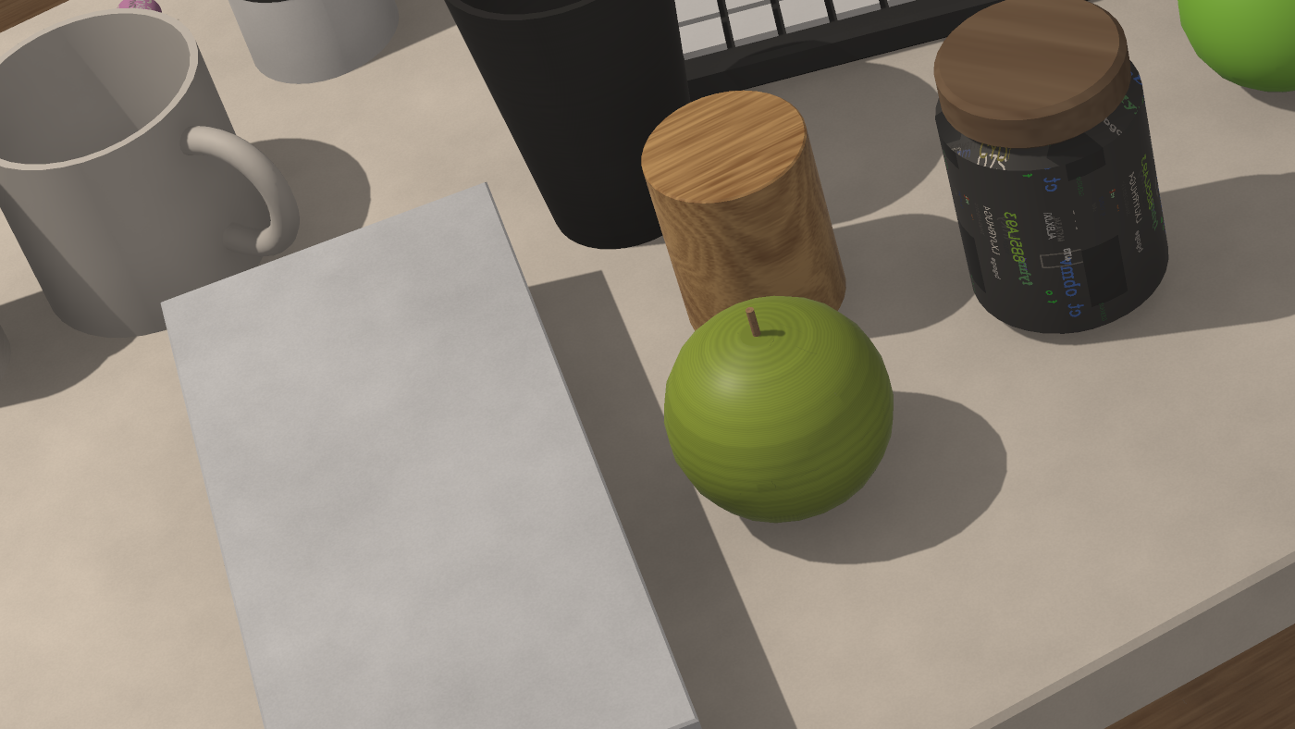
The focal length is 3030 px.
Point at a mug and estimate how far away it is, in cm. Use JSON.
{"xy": [137, 189], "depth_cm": 104.0}
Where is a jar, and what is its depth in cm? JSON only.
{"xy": [1050, 165], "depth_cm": 91.7}
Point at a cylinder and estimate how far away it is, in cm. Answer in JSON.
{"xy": [742, 203], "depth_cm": 95.5}
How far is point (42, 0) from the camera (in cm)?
249.5
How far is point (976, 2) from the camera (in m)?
1.08
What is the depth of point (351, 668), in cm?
87.3
